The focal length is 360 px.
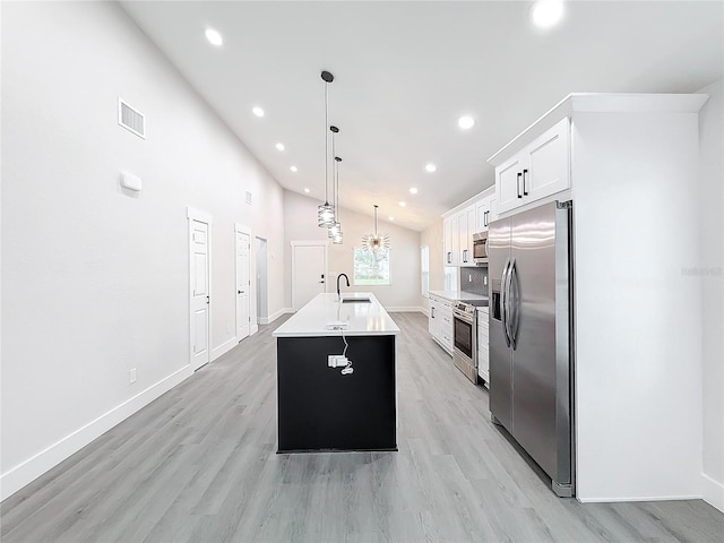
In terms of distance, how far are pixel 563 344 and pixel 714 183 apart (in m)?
1.19

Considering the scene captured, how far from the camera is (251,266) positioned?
725 cm

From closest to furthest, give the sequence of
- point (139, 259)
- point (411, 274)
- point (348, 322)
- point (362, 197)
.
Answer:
point (348, 322) < point (139, 259) < point (362, 197) < point (411, 274)

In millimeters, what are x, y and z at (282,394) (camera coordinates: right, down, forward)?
(-590, 908, 2666)

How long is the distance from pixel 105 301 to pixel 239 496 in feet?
6.67

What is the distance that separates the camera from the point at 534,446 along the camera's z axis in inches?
91.7

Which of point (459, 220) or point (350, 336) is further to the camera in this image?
point (459, 220)

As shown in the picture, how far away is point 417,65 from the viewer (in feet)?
9.59

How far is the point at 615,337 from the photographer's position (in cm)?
207

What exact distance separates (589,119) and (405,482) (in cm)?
244

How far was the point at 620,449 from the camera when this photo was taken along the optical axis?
2064 millimetres

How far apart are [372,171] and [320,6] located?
3.52m

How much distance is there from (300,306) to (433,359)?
586cm

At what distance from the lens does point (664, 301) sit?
208 cm

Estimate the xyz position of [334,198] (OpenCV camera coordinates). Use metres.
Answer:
(-0.74, -1.95, 9.65)

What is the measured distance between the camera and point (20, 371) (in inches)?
89.2

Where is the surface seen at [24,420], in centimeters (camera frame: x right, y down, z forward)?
(-214, 94, 228)

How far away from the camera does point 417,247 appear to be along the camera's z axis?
10.7 meters

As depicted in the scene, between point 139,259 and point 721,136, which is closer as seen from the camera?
point 721,136

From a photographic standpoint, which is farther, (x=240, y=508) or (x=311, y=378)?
(x=311, y=378)

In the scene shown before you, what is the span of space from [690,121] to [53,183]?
161 inches

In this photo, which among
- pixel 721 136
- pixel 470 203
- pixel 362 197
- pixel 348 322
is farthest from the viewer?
pixel 362 197

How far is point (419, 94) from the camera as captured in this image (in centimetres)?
333
